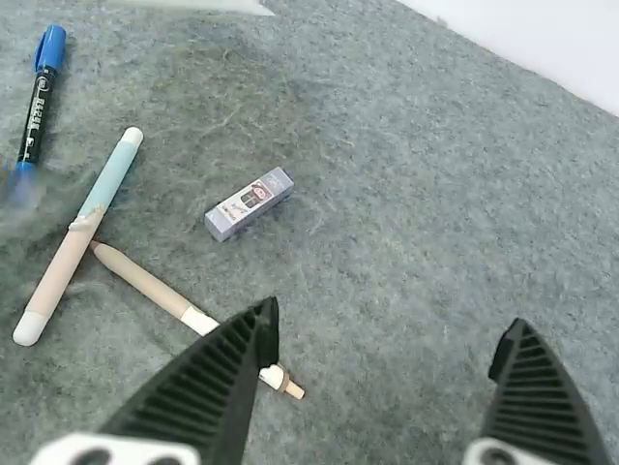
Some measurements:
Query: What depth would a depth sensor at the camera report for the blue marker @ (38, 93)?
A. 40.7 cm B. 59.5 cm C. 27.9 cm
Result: C. 27.9 cm
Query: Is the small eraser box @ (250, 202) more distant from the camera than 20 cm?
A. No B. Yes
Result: B. Yes
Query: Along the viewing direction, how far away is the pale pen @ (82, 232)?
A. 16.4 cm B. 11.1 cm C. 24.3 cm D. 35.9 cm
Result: C. 24.3 cm
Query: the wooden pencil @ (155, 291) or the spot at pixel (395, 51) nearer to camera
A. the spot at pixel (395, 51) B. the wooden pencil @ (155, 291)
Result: B. the wooden pencil @ (155, 291)
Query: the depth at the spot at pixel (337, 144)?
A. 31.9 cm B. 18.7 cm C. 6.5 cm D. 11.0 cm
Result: A. 31.9 cm
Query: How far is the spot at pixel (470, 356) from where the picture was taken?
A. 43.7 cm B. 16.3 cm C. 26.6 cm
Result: C. 26.6 cm
